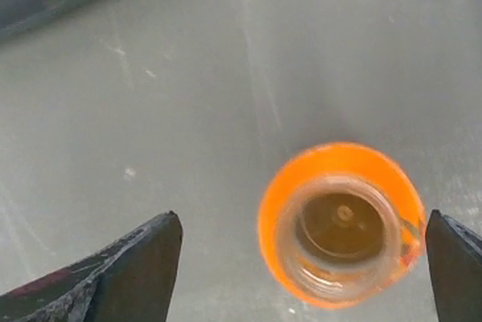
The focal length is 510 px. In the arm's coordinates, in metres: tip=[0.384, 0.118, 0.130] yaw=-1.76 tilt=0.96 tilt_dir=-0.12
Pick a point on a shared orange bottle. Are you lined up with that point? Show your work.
Shared orange bottle: at (340, 224)
Going straight down, the gripper lands at: (308, 223)
Error right in the image ≈ 0.010 m
Error up in the image ≈ 0.000 m
Image right, in the arm's axes = (cos(yaw), sin(yaw)) = (cos(-1.76), sin(-1.76)) = (-0.188, -0.982)
Image up, in the arm's axes = (-sin(yaw), cos(yaw)) = (0.982, -0.188)
Move = error right × image right + error up × image up = 0.010 × (-0.188, -0.982) + 0.000 × (0.982, -0.188) = (-0.002, -0.010) m
Target = tip + move = (0.384, 0.118) + (-0.002, -0.010) = (0.382, 0.108) m
Length of the move = √((-0.002)² + (-0.010)²) = 0.010 m
Lined up (within 0.02 m)? 0.010 < 0.02, so yes
